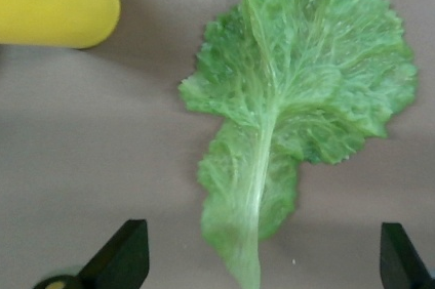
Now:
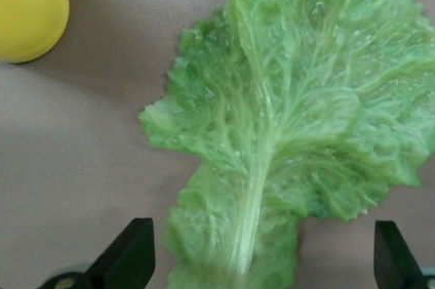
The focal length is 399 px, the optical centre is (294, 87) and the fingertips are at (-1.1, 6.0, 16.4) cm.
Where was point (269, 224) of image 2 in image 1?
[275, 165]
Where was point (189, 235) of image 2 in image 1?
[218, 173]
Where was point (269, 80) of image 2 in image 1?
[274, 60]
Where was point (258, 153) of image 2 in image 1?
[267, 113]
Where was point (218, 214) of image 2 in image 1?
[238, 157]
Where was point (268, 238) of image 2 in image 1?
[275, 175]
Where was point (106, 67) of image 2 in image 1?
[149, 50]
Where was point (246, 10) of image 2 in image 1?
[257, 9]
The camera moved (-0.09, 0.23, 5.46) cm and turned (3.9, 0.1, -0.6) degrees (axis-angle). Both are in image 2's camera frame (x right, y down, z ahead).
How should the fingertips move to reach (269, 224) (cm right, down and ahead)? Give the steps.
Same point in image 1: (275, 165)
Lens distortion: small
Corrected for the turn = (275, 165) rotated by (-3.9, -0.1, 0.6) degrees = (273, 193)
Shift in y = 193 - 224 = -31 px
Pixels from centre = 193 - 87 = 106 px
Depth = (focal length * move down - pixels from centre * move ahead) / shift = (399 * 0.23 - 106 * 5.46) / (-31) = (91.77 - 578.76) / (-31) = -486.99 / (-31) = 15.7 cm
Right of the camera = (x - centre x) * depth / focal length = (269 - 294) * 15.7 / 399 = -1.0 cm
Down from the camera = (y - centre y) * depth / focal length = (224 - 87) * 15.7 / 399 = 5.4 cm
From the fingertips = (right, down, depth) - fingertips = (-1.0, 5.4, 15.7) - (-1.1, 6.0, 16.4) = (0.1, -0.6, -0.7) cm
Between the fingers? yes
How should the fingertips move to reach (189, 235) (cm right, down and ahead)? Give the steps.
Same point in image 1: (218, 173)
Lens distortion: small
Corrected for the turn = (218, 173) rotated by (-3.9, -0.1, 0.6) degrees = (215, 201)
Shift in y = 201 - 235 = -34 px
Pixels from centre = 201 - 87 = 114 px
Depth = (focal length * move down - pixels from centre * move ahead) / shift = (399 * 0.23 - 114 * 5.46) / (-34) = (91.77 - 622.44) / (-34) = -530.67 / (-34) = 15.6 cm
Right of the camera = (x - centre x) * depth / focal length = (189 - 294) * 15.6 / 399 = -4.1 cm
Down from the camera = (y - centre y) * depth / focal length = (235 - 87) * 15.6 / 399 = 5.8 cm
From the fingertips = (right, down, depth) - fingertips = (-4.1, 5.8, 15.6) - (-1.1, 6.0, 16.4) = (-3.0, -0.2, -0.8) cm
Between the fingers? maybe
